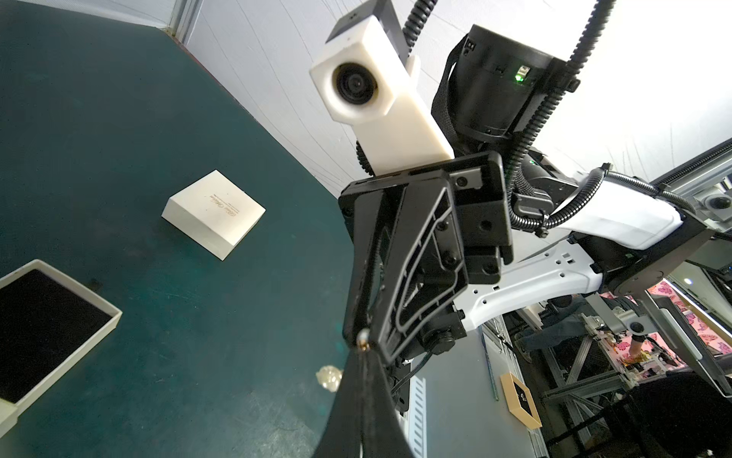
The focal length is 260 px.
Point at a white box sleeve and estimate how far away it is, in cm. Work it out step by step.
Location: (214, 214)
Edge pixels: (191, 237), (234, 184)
Apparent size = √((234 - 191)² + (237 - 184)²) = 68 px
Actual size ≈ 9.6 cm
Depth = focal length × actual size / apparent size = 260 × 9.6 / 68 = 36.7 cm
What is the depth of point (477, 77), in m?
0.162
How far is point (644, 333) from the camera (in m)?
0.563
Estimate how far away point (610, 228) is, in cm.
31.3
